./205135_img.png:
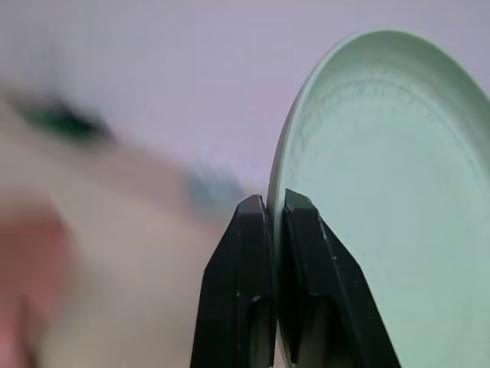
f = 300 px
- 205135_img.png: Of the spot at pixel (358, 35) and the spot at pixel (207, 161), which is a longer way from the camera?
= spot at pixel (207, 161)
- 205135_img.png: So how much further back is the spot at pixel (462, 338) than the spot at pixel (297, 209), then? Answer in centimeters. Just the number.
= 6.7
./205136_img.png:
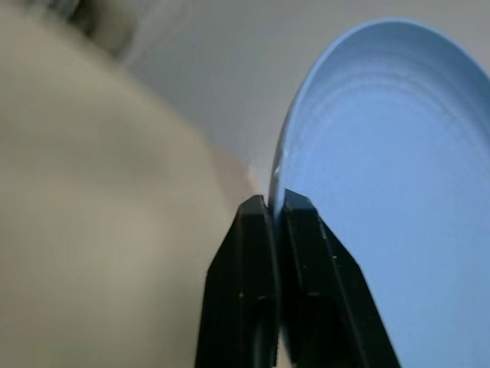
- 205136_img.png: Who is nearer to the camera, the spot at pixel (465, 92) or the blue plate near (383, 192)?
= blue plate near (383, 192)
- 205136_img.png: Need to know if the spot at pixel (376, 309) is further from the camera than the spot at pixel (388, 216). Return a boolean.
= false
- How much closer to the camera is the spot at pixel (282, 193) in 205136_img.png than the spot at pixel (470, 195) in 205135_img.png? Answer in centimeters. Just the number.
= 9.5
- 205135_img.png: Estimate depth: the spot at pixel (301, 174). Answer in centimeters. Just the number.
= 12.2
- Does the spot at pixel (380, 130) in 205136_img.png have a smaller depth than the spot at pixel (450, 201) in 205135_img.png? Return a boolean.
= true
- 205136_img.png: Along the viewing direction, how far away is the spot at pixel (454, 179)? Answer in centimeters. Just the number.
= 16.1
